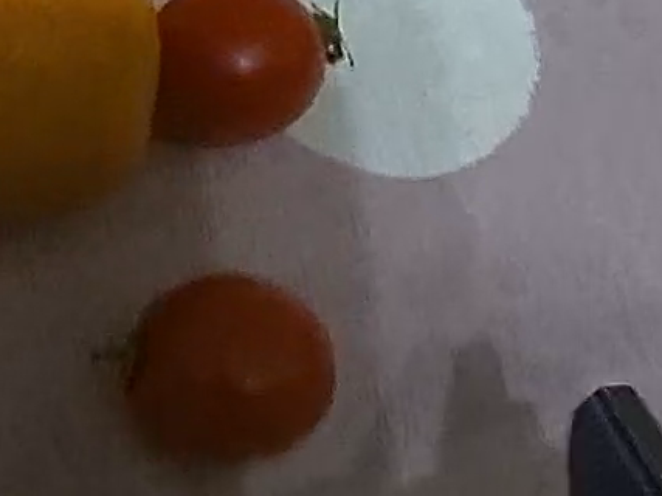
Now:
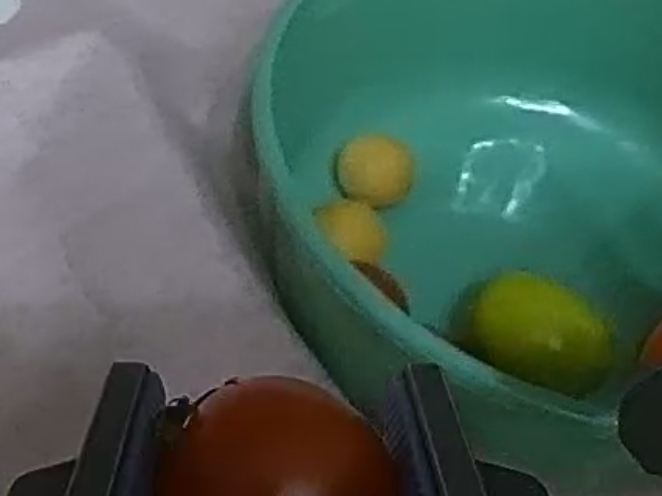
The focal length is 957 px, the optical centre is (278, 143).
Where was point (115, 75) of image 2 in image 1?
out of view
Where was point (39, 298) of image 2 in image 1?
out of view
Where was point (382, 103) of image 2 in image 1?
out of view
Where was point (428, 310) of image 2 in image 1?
out of view
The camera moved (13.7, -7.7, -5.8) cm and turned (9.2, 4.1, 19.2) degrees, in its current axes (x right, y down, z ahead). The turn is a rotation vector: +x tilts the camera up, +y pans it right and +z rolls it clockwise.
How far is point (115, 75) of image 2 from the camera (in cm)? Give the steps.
Match in image 1: out of view, so can't triangulate
Depth by eye: about 32.5 cm
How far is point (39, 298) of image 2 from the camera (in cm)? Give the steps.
Match in image 1: out of view, so can't triangulate
Depth by eye: about 27.7 cm
